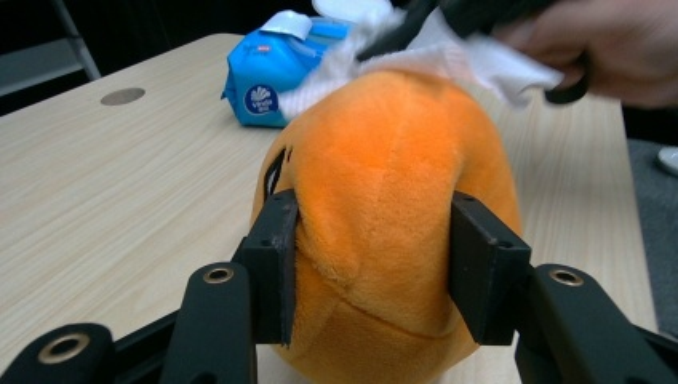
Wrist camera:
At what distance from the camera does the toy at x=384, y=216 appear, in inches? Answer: 3.3 inches
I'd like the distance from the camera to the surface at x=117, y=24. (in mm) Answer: 1653 millimeters
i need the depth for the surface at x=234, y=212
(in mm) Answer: 251 millimeters
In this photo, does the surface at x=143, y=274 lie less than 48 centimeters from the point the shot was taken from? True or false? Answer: True
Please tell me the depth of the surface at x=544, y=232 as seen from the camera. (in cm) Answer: 22.4 centimeters
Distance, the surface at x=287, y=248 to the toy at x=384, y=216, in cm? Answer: 2.4 centimeters
